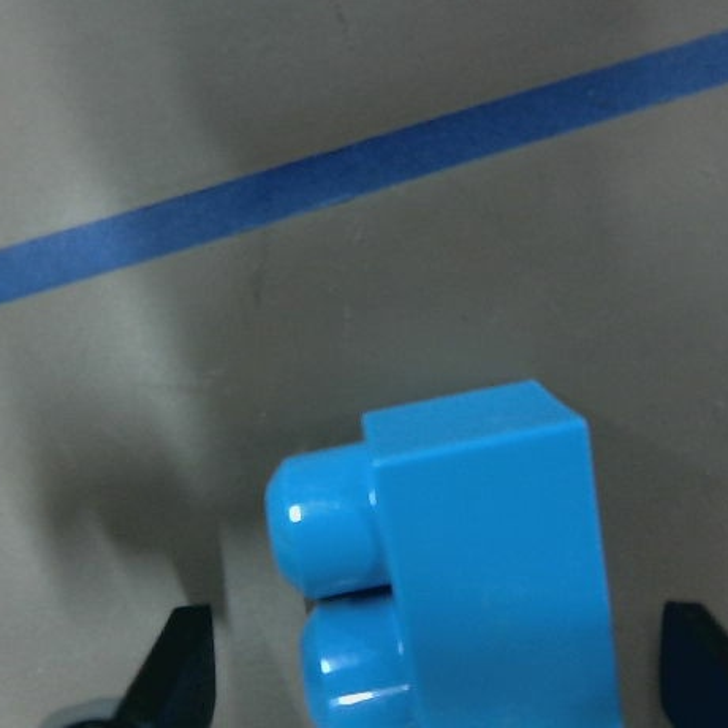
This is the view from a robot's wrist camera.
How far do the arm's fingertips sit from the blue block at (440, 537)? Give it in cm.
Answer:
The fingertips are 4.1 cm from the blue block at (440, 537).
